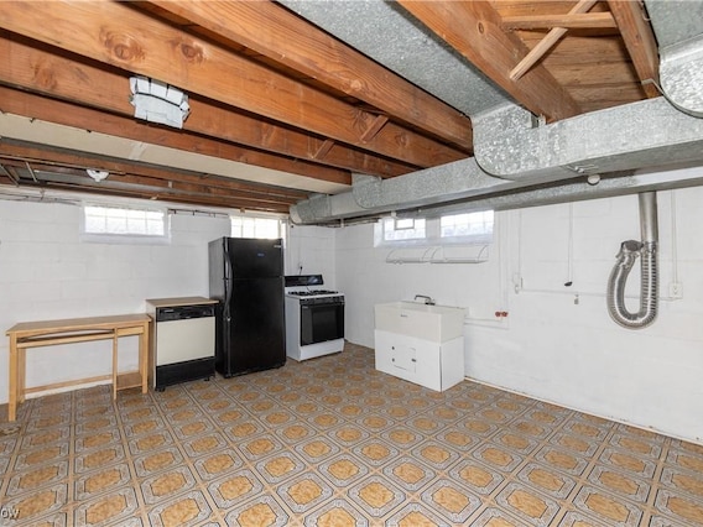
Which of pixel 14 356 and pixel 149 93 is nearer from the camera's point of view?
pixel 149 93

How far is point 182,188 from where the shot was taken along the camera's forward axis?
3382 mm

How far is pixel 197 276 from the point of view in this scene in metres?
4.42

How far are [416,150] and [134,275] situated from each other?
3.61 m

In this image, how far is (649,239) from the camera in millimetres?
2678

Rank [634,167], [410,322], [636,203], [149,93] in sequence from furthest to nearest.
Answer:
[410,322]
[636,203]
[634,167]
[149,93]

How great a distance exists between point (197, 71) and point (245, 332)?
10.6ft

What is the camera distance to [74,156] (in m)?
2.40

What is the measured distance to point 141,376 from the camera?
371 cm

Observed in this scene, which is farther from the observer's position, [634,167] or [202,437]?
[202,437]

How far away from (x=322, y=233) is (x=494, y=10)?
15.5ft

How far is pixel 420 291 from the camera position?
450cm

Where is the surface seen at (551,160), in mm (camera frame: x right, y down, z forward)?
(1052, -545, 1748)

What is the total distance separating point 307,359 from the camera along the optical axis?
4.63m

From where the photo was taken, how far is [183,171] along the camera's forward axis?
9.73ft

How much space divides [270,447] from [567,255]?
3169 mm

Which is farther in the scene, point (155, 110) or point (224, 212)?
point (224, 212)

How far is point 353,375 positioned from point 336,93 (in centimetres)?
320

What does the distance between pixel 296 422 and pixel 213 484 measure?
0.89 metres

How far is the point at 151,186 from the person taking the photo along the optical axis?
3205mm

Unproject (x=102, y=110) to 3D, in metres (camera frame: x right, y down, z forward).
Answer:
(-1.40, -0.86, 1.82)

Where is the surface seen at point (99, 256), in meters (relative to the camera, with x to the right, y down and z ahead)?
(-2.92, -0.08, 3.75)

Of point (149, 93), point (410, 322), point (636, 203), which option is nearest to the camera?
point (149, 93)
